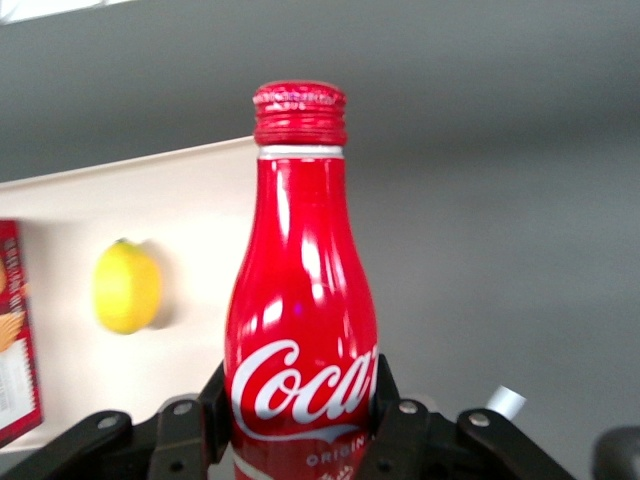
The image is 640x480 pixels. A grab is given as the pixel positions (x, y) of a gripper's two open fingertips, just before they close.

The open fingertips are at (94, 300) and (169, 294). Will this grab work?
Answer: Yes

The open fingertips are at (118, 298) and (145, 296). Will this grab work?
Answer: No

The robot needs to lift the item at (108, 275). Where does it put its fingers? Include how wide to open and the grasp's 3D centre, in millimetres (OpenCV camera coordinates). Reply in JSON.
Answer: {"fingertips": [[88, 280], [173, 287]], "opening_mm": 79, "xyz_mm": [-172, 39, 340]}

